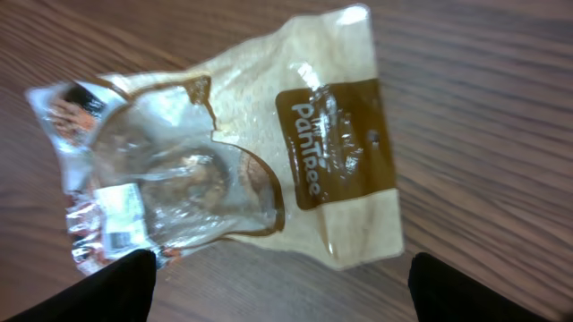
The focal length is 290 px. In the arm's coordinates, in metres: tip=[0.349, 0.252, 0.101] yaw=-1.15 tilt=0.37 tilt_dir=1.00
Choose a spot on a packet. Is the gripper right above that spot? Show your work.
Packet: at (231, 148)
Spot straight below the gripper: (315, 193)
Offset right in the image: about -0.057 m
Offset up in the image: about 0.029 m
Image right, in the arm's axes = (cos(yaw), sin(yaw)) = (cos(-1.15), sin(-1.15)) = (0.408, -0.913)
Image up, in the arm's axes = (-sin(yaw), cos(yaw)) = (0.913, 0.408)
Move = offset right * image right + offset up * image up = -0.057 * (0.408, -0.913) + 0.029 * (0.913, 0.408) = (0.003, 0.064) m
New position = tip + move = (0.349, 0.252) + (0.003, 0.064) = (0.352, 0.316) m
Length of the move = sqrt(0.003^2 + 0.064^2) = 0.064 m
Lined up (within 0.02 m)? 0.064 >= 0.02, so no
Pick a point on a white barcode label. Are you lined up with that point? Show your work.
White barcode label: at (124, 237)
Spot straight below the gripper: (315, 193)
Offset right in the image: about -0.131 m
Offset up in the image: about -0.033 m
Image right, in the arm's axes = (cos(yaw), sin(yaw)) = (cos(-1.15), sin(-1.15)) = (0.408, -0.913)
Image up, in the arm's axes = (-sin(yaw), cos(yaw)) = (0.913, 0.408)
Move = offset right * image right + offset up * image up = -0.131 * (0.408, -0.913) + (-0.033) * (0.913, 0.408) = (-0.084, 0.106) m
New position = tip + move = (0.349, 0.252) + (-0.084, 0.106) = (0.265, 0.358) m
Length of the move = sqrt((-0.084)^2 + 0.106^2) = 0.135 m
Lined up (within 0.02 m)? 0.135 >= 0.02, so no
